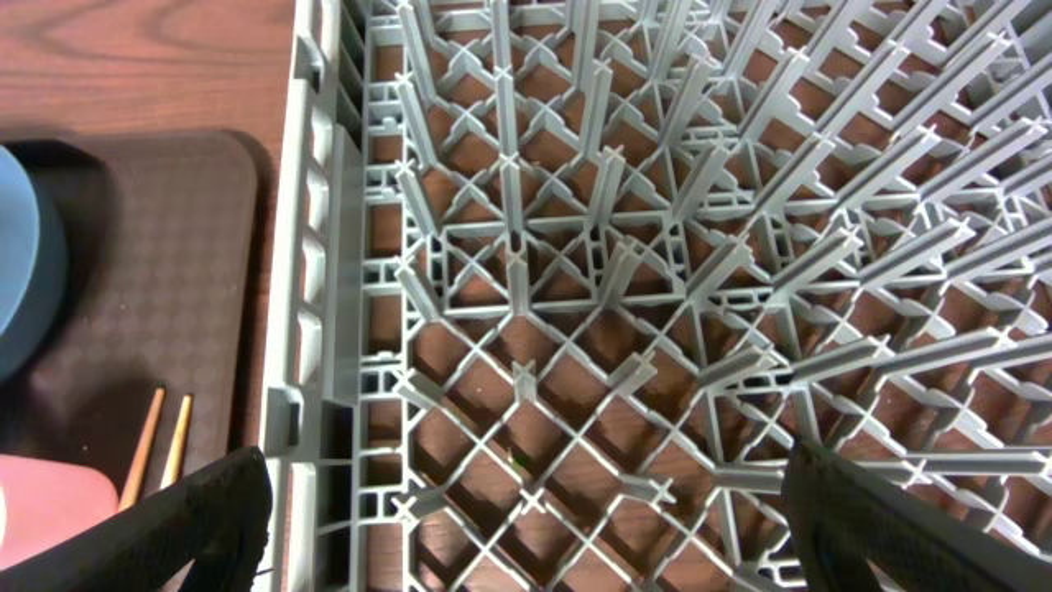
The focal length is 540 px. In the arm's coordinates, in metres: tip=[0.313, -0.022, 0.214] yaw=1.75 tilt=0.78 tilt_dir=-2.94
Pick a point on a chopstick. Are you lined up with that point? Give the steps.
Chopstick: at (133, 482)
Spot straight below the gripper: (531, 486)
Offset right in the image ≈ -0.230 m
Offset up in the image ≈ 0.001 m
Image right, in the arm's axes = (cos(yaw), sin(yaw)) = (cos(1.75), sin(1.75)) = (-0.178, 0.984)
Image up, in the arm's axes = (-sin(yaw), cos(yaw)) = (-0.984, -0.178)
Move = offset right × image right + offset up × image up = -0.230 × (-0.178, 0.984) + 0.001 × (-0.984, -0.178) = (0.040, -0.226) m
Target = tip + move = (0.313, -0.022) + (0.040, -0.226) = (0.353, -0.248) m
Distance to move = √(0.040² + (-0.226)²) = 0.230 m
Lined up (within 0.02 m)? 0.230 ≥ 0.02, so no
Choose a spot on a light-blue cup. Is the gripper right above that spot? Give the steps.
Light-blue cup: at (35, 257)
Spot straight below the gripper: (531, 486)
Offset right in the image ≈ -0.285 m
Offset up in the image ≈ 0.122 m
Image right, in the arm's axes = (cos(yaw), sin(yaw)) = (cos(1.75), sin(1.75)) = (-0.178, 0.984)
Image up, in the arm's axes = (-sin(yaw), cos(yaw)) = (-0.984, -0.178)
Move = offset right × image right + offset up × image up = -0.285 × (-0.178, 0.984) + 0.122 × (-0.984, -0.178) = (-0.069, -0.302) m
Target = tip + move = (0.313, -0.022) + (-0.069, -0.302) = (0.244, -0.324) m
Distance to move = √((-0.069)² + (-0.302)²) = 0.310 m
Lined up (within 0.02 m)? 0.310 ≥ 0.02, so no
